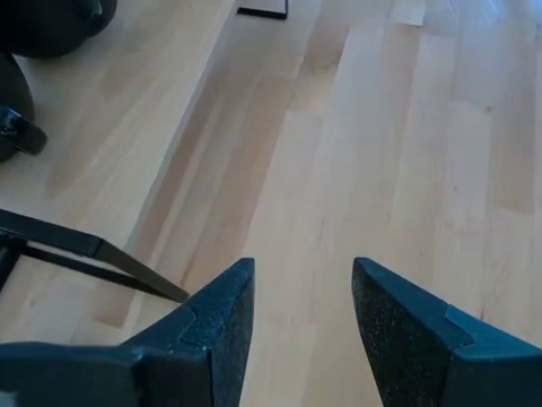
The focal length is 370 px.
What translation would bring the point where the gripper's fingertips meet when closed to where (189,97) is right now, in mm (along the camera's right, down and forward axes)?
(-73, -102, 174)

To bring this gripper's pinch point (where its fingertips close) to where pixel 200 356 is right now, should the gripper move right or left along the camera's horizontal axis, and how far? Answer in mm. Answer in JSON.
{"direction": "left", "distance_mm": 20}

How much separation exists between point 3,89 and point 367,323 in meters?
0.267

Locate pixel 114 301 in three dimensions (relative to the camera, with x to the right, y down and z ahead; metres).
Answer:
(-0.162, 0.101, 0.375)

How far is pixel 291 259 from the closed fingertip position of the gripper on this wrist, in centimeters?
27.3

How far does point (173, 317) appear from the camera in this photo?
0.068m

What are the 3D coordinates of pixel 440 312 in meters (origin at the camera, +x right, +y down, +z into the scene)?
(0.033, 0.021, 0.071)

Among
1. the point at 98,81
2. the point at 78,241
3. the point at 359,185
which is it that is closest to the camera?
the point at 78,241

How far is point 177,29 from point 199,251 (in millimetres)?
214

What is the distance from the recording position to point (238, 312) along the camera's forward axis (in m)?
0.078

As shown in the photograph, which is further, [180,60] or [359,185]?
[359,185]

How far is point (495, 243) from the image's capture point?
37.0 centimetres

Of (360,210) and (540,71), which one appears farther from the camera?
(540,71)

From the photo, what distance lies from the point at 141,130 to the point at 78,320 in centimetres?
22.3

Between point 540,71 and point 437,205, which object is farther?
point 540,71

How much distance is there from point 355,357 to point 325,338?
31 mm

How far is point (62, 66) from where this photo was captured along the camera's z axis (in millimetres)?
306

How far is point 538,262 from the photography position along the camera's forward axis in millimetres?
359

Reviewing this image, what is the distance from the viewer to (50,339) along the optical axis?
0.364 meters

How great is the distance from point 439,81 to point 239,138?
0.846 feet

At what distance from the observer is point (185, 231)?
1.313 feet

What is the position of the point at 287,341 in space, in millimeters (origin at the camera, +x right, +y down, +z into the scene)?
(16, 132, 348)

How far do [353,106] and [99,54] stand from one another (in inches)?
11.17

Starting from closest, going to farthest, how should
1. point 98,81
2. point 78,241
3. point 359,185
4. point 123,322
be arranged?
point 78,241
point 98,81
point 123,322
point 359,185

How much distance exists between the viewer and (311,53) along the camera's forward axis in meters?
0.488

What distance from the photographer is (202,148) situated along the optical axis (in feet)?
1.446

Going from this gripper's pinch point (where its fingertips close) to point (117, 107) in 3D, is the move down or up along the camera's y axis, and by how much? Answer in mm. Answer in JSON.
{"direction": "up", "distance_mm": 95}
